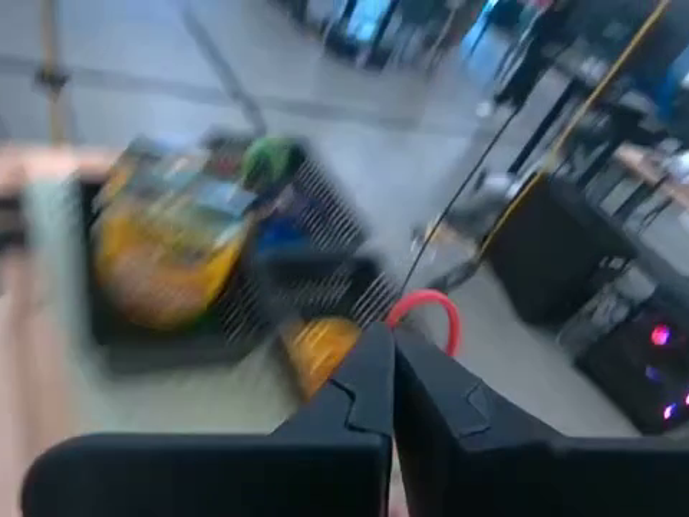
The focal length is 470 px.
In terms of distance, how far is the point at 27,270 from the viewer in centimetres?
48.5

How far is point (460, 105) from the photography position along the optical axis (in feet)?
15.115

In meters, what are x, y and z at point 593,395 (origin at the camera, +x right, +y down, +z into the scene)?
(1.165, 0.641, 2.136)

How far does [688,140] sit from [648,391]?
1324 mm

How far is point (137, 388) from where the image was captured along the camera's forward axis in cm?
28.5

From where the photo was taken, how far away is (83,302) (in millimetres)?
310

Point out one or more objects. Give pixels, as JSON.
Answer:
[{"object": "red rubber band", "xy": [427, 309]}]

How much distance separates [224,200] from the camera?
28.0cm

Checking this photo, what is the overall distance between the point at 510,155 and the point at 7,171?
386.2cm

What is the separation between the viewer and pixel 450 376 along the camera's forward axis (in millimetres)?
76

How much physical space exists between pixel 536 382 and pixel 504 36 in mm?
4159

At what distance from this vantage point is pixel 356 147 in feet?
9.906

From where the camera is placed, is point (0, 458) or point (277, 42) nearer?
point (0, 458)

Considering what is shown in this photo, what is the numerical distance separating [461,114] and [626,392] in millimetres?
3075

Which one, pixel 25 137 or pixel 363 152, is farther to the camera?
pixel 363 152

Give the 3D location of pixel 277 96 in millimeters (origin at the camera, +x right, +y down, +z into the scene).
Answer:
(-441, -1070, 3090)

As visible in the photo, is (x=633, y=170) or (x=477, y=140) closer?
(x=633, y=170)

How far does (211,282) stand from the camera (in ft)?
0.982
